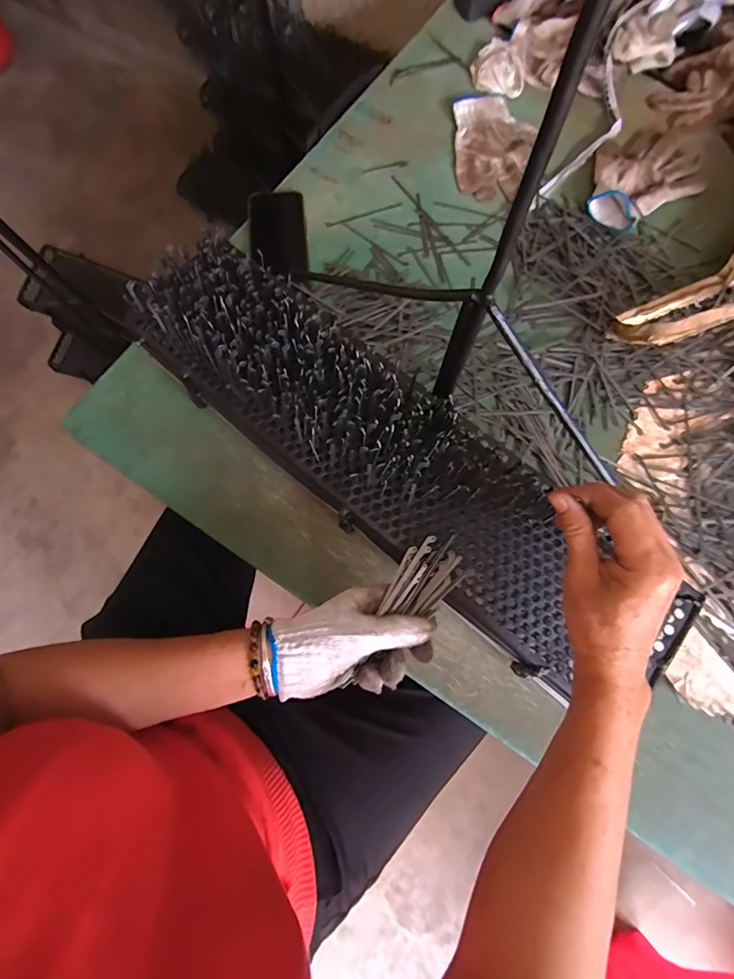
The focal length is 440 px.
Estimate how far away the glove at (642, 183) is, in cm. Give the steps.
Endpoints: (593, 181), (705, 181)
Actual size ≈ 15.2 cm
Apparent size = 705 - 593 = 112 px
Distance from the camera = focal length · actual size / apparent size = 440 · 15.2 / 112 = 59.7 cm
